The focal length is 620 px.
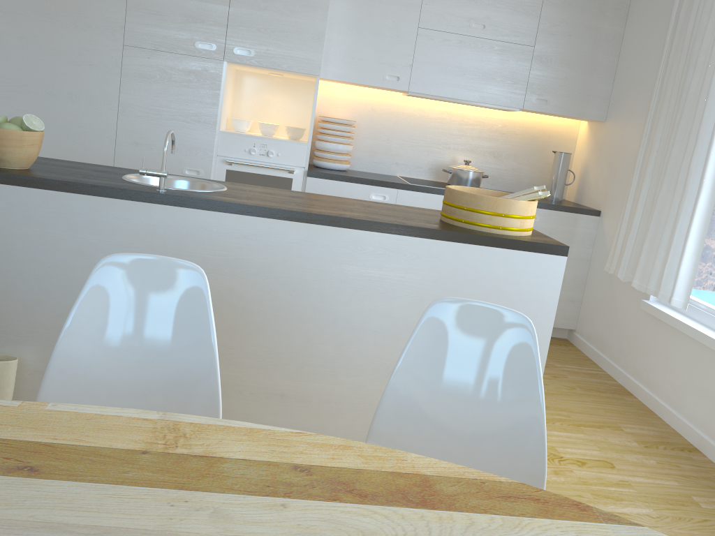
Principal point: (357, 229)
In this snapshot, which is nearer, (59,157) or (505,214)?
(505,214)

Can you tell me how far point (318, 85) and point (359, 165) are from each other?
85cm

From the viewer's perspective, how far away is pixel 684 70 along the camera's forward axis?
10.9 feet

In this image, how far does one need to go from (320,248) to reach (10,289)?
109 centimetres

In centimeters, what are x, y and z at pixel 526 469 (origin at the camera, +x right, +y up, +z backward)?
(39, -56, -143)

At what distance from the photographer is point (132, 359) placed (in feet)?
4.88

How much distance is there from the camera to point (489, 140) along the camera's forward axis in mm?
4635

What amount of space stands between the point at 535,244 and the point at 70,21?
3047 mm

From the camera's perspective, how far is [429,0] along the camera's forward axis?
4.04 meters

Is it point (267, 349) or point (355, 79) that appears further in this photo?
point (355, 79)

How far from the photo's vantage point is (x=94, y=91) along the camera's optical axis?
3.77m

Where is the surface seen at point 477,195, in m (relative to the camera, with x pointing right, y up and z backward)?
(0.46, 0.13, -2.37)

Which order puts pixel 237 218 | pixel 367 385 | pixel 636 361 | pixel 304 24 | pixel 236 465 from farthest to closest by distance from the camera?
1. pixel 304 24
2. pixel 636 361
3. pixel 367 385
4. pixel 237 218
5. pixel 236 465

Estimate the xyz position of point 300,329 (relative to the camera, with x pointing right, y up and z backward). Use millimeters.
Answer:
(-210, -369, -2281)

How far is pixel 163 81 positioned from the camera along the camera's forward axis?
12.5 ft

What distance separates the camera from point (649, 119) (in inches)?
143

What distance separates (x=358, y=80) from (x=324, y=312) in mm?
2233

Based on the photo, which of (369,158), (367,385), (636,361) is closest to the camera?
(367,385)

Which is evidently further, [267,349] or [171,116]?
[171,116]

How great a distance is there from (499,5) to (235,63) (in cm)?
177

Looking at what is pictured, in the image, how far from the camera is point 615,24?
4174 mm

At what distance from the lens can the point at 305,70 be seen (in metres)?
3.86

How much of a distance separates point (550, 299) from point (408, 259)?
57 cm
